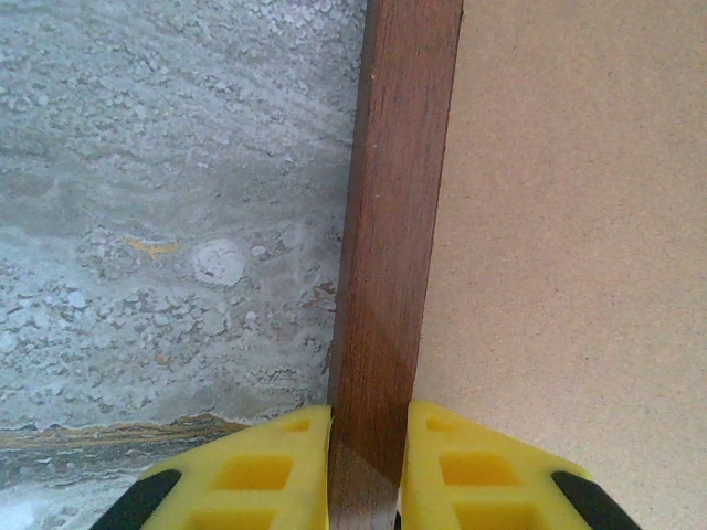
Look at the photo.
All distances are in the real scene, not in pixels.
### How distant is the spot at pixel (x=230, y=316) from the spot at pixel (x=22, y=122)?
approx. 2.1 in

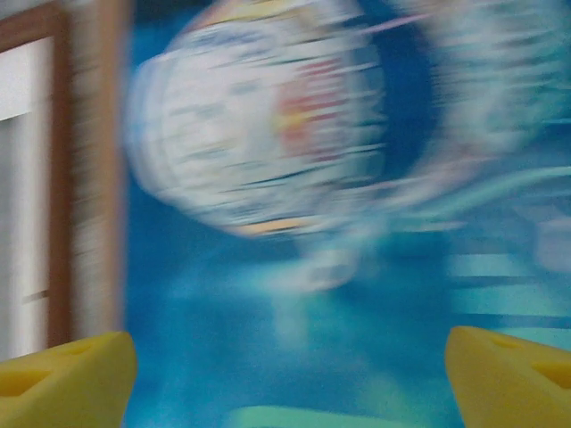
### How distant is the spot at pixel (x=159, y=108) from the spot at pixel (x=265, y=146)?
approx. 2.9 in

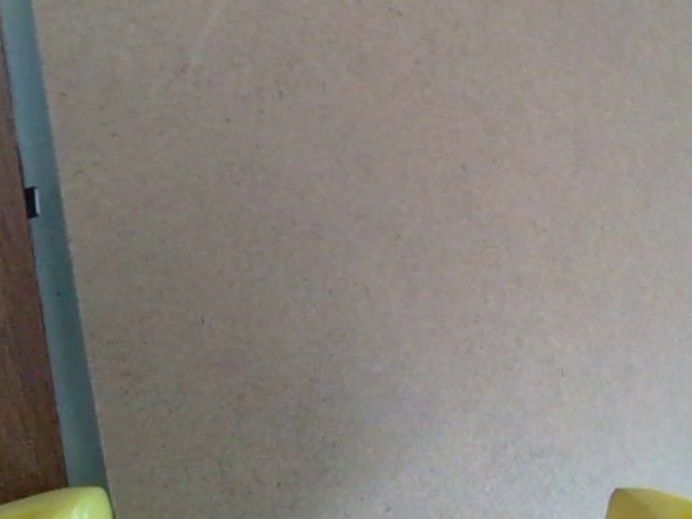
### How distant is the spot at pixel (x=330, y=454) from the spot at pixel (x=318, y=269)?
approx. 1.4 in

